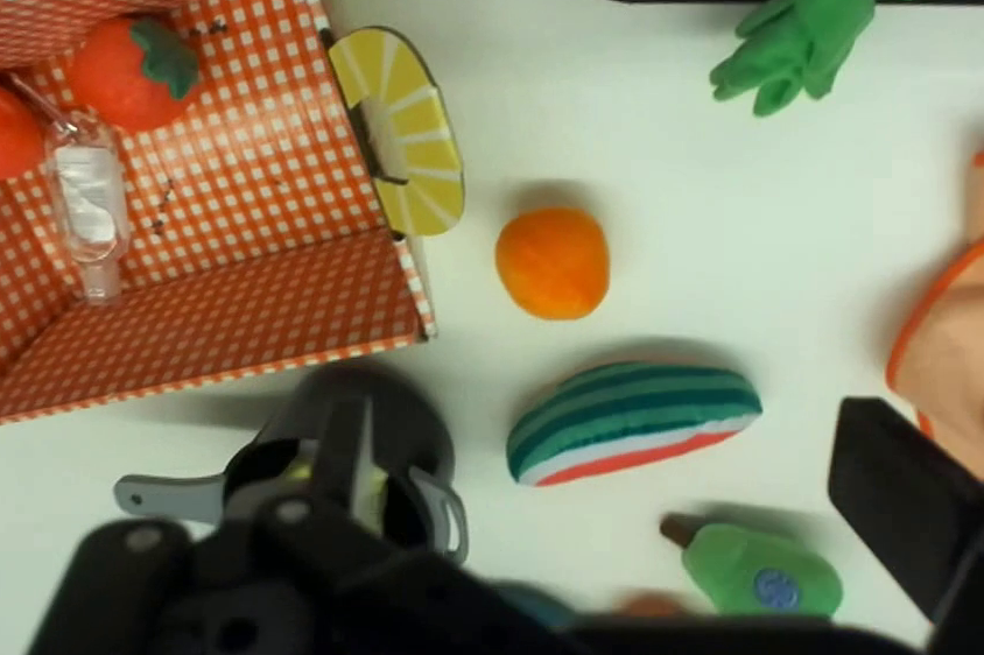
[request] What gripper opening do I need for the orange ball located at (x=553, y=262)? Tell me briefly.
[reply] About 0.053 m across.
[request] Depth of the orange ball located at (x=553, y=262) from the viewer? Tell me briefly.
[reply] Close to 0.391 m.
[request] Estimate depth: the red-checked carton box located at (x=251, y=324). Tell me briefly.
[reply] About 0.401 m from the camera.
